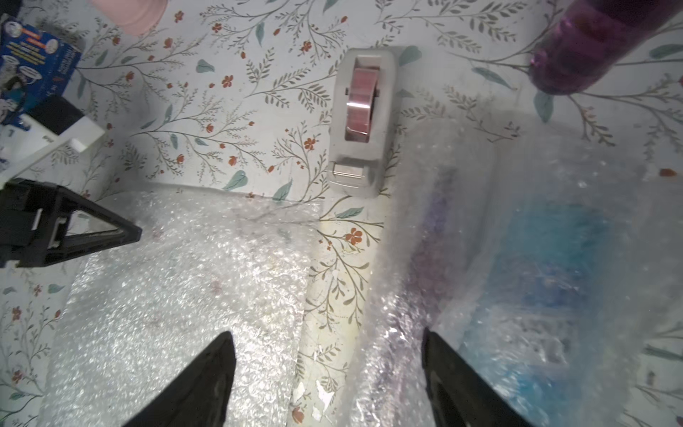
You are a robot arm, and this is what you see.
(1) If the purple wine bottle @ x=432, y=259 is towed to the left on screen, is it being pulled toward the bare purple bottle @ x=591, y=45?
Solution: No
(2) If this photo were flipped vertically, which side of the grey tape dispenser @ x=364, y=122 would the bare purple bottle @ x=591, y=45 appear on, right or left?
Solution: Right
